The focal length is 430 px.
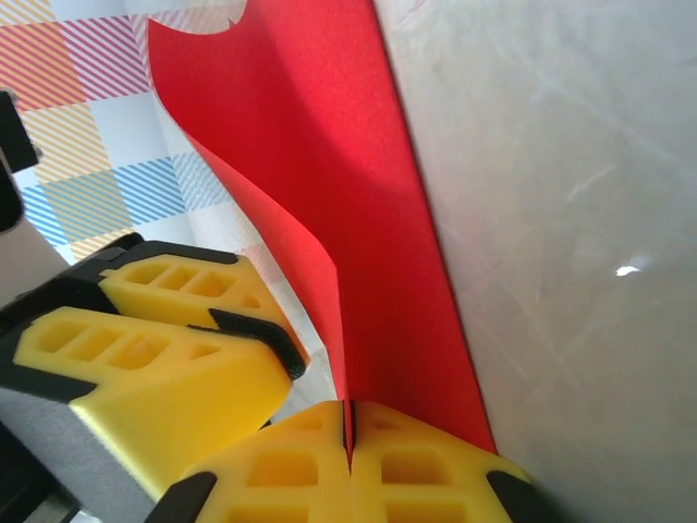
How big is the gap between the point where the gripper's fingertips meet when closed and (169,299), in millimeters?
57

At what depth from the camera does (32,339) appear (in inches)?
3.92

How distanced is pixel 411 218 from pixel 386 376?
0.036 metres

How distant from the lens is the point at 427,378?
2.99 inches

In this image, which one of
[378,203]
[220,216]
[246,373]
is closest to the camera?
[378,203]

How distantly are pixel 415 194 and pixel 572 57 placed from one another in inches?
1.14

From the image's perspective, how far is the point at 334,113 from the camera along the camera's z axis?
0.073 metres

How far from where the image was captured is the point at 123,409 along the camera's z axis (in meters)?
0.083

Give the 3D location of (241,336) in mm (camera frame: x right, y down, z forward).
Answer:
(-23, 16, 96)

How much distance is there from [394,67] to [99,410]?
0.081m

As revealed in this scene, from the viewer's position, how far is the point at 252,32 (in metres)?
0.092

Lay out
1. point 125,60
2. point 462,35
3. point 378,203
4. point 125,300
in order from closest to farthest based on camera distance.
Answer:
point 462,35
point 378,203
point 125,300
point 125,60

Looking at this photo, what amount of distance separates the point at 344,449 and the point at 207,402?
3.5 cm

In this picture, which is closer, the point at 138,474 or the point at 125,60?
the point at 138,474

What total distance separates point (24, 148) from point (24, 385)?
7.6cm

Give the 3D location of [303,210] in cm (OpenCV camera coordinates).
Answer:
(-0.9, -1.1, 9.3)

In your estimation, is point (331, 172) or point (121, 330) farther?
point (121, 330)

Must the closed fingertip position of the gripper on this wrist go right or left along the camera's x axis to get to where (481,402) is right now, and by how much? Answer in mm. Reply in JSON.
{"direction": "right", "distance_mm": 21}

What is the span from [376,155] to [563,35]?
0.111 ft

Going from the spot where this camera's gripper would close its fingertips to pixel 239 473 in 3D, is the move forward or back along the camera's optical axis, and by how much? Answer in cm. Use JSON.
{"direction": "back", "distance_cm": 3.0}

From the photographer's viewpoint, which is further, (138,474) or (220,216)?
(220,216)

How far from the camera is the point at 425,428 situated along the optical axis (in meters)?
0.075

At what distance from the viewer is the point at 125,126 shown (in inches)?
21.80

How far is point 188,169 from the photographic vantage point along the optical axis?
0.392 m

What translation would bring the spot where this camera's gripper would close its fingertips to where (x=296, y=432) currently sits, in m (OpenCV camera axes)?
(-0.010, -0.005, -0.017)

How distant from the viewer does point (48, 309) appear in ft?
0.419

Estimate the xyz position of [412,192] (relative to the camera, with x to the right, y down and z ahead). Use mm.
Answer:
(10, -11, 64)
